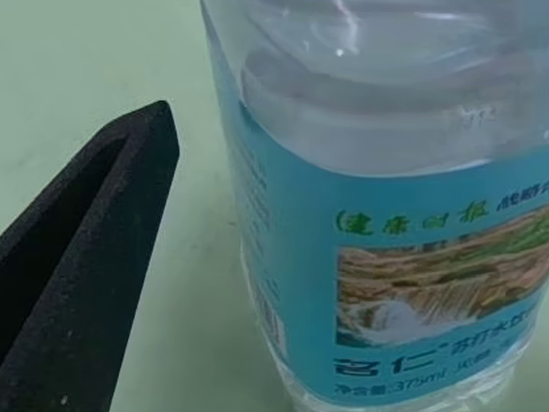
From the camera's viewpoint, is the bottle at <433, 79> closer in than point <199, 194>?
yes
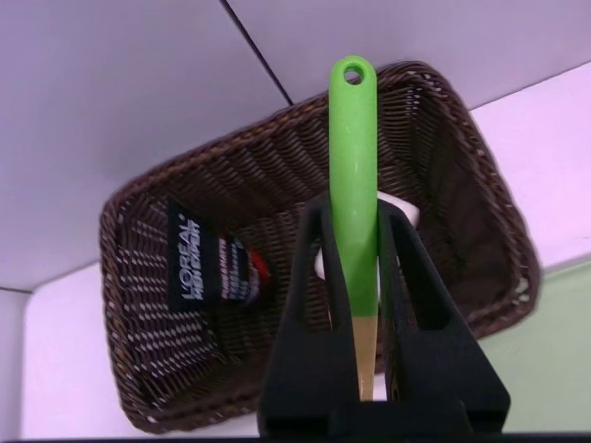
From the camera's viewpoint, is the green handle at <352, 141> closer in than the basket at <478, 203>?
yes
